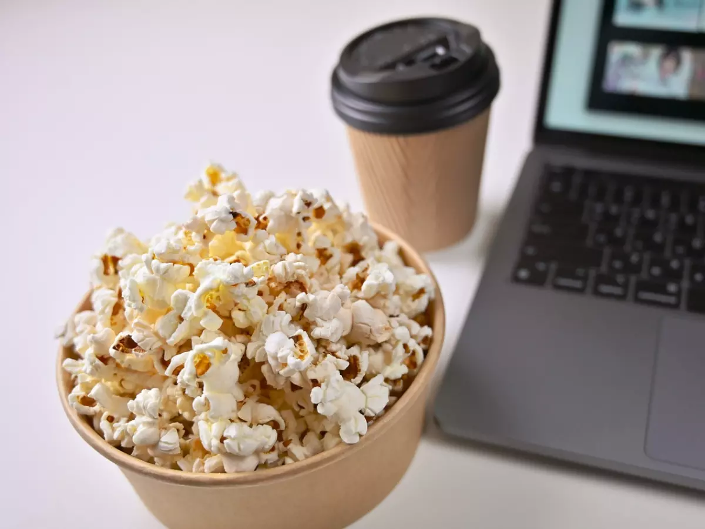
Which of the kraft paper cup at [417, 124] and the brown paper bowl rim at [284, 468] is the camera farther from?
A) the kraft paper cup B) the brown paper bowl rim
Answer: A
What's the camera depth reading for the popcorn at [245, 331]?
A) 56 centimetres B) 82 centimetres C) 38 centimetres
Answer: C
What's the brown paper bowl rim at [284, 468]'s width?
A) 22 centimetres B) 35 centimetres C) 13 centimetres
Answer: C
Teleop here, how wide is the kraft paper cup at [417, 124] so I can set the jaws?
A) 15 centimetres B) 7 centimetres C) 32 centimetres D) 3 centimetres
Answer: B
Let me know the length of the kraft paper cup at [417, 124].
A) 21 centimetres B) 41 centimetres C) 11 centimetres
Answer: C
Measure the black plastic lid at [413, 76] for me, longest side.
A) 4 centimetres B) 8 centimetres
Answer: B
